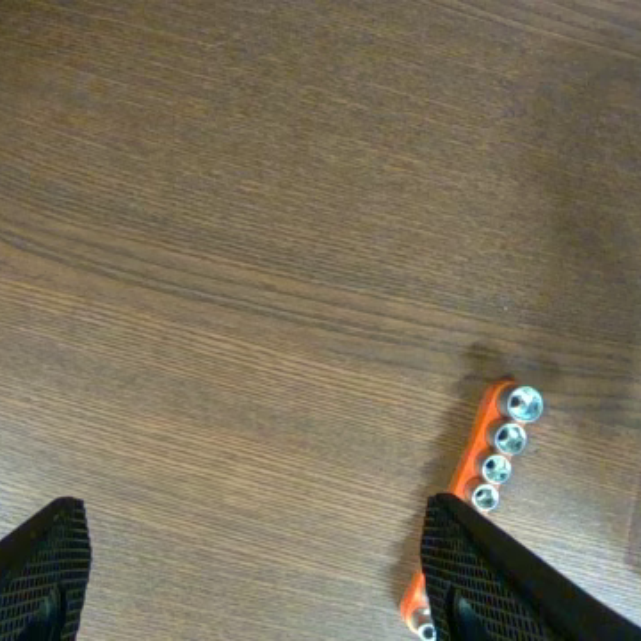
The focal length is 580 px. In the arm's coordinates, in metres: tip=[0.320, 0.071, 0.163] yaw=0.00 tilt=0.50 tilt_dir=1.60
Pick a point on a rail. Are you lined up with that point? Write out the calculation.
Rail: pixel (483, 435)
Going straight down, the gripper lands at: (261, 409)
Gap right in the picture ≈ 0.100 m
Gap up in the picture ≈ -0.010 m
Picture right, in the arm's axes = (cos(yaw), sin(yaw)) = (cos(0.00), sin(0.00)) = (1.000, 0.000)
Picture up, in the arm's axes = (-sin(yaw), cos(yaw)) = (0.000, 1.000)
Move = gap right · picture right + gap up · picture up = 0.100 · (1.000, 0.000) + (-0.010) · (0.000, 1.000) = (0.100, -0.010) m
Target = tip + move = (0.320, 0.071) + (0.100, -0.010) = (0.420, 0.061) m
Distance to move = √(0.100² + (-0.010)²) = 0.100 m
Lined up (within 0.02 m)? 0.100 ≥ 0.02, so no
